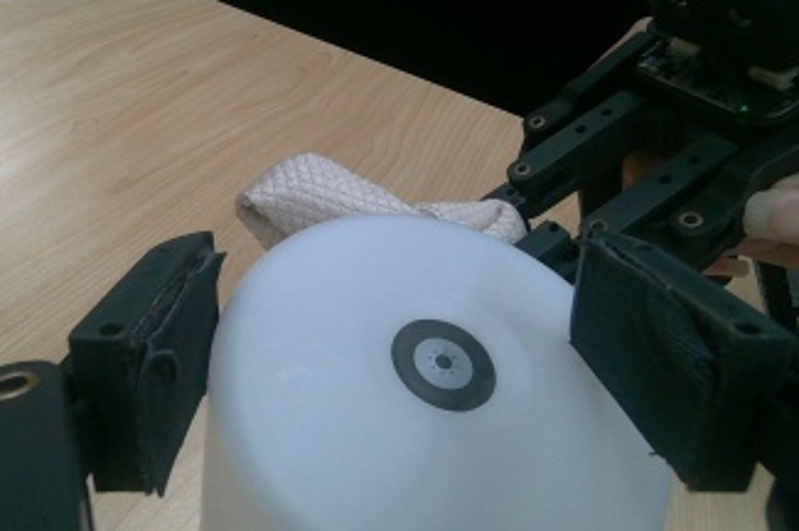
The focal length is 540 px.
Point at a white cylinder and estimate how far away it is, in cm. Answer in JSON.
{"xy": [416, 414], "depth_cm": 8.6}
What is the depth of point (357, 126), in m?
0.386
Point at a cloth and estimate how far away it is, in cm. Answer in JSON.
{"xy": [308, 192], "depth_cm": 13.7}
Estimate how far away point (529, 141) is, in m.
0.185
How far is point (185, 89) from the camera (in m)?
0.378
